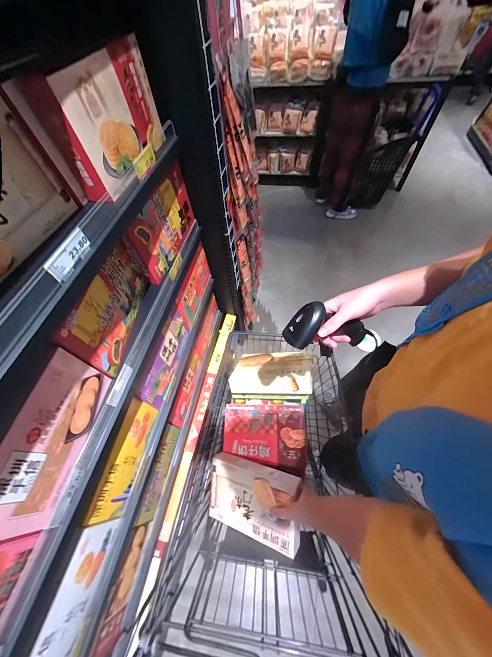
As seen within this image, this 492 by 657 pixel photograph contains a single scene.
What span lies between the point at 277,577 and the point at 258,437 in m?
0.333

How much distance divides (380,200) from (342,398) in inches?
96.61

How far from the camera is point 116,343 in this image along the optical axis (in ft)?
1.875

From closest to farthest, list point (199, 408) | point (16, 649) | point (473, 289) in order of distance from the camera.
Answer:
point (473, 289), point (16, 649), point (199, 408)

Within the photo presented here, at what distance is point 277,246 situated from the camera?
2.052 m

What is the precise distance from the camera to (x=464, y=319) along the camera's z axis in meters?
0.272

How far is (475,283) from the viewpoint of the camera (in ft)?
0.873

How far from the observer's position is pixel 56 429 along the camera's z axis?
1.404 ft

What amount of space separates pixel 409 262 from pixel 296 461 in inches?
75.57

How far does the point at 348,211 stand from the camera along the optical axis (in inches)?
94.73

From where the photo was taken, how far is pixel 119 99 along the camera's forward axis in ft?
1.471

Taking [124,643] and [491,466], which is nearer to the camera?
[491,466]

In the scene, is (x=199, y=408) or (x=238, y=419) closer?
(x=238, y=419)

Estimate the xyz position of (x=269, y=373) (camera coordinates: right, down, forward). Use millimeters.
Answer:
(80, 155, 828)

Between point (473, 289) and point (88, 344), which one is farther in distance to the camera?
point (88, 344)

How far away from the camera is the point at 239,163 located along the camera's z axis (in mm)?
752

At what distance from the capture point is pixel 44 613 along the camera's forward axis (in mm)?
440

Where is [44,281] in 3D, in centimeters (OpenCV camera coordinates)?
(-30.0, -7.0, 34.6)

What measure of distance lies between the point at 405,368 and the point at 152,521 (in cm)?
94.1

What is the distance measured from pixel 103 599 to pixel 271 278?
1.880 meters

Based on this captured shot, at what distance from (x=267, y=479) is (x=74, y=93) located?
929 millimetres

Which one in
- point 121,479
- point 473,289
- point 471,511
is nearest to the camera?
point 471,511

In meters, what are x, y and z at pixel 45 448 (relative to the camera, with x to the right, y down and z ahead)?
(-0.348, 0.207, 0.408)
